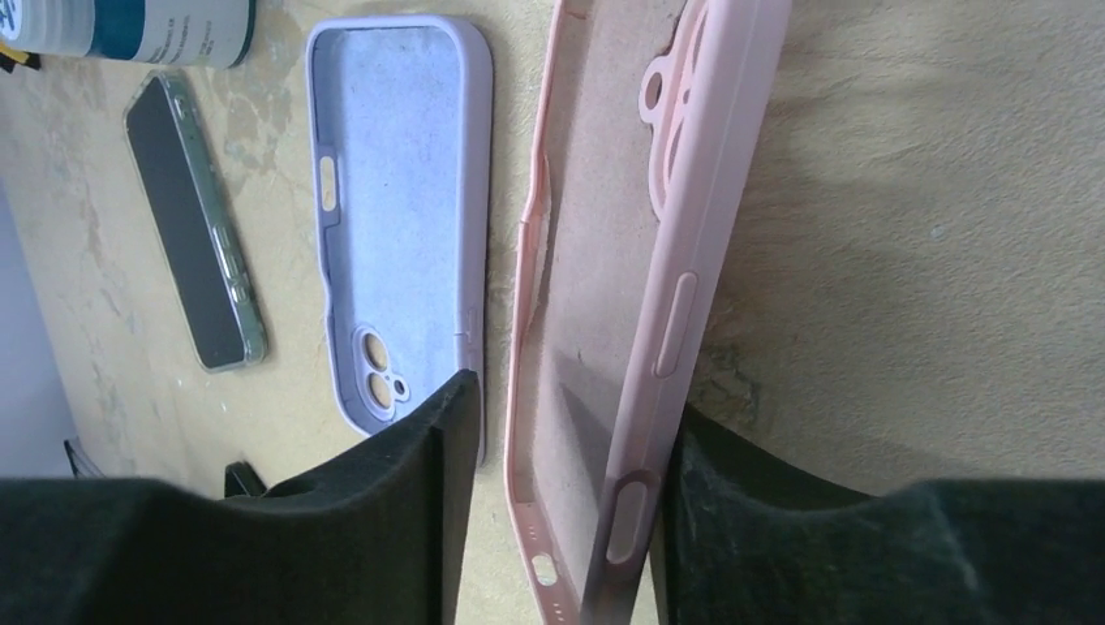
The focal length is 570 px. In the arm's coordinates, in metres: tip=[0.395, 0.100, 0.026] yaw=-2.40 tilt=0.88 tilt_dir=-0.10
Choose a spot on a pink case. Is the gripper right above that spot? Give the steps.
Pink case: pixel (593, 261)
Where the gripper would land: (561, 377)
Gap right in the picture ≈ 0.011 m
Gap up in the picture ≈ 0.032 m
Picture right, in the arm's axes = (cos(yaw), sin(yaw)) = (cos(-2.40), sin(-2.40)) = (-0.737, -0.675)
Picture up, in the arm's axes = (-sin(yaw), cos(yaw)) = (0.675, -0.737)
Move = gap right × picture right + gap up × picture up = 0.011 × (-0.737, -0.675) + 0.032 × (0.675, -0.737) = (0.013, -0.031) m
New position = tip + move = (0.395, 0.100) + (0.013, -0.031) = (0.408, 0.069) m
Distance to move = √(0.013² + (-0.031)²) = 0.034 m
Lined up (within 0.02 m)? 0.034 ≥ 0.02, so no
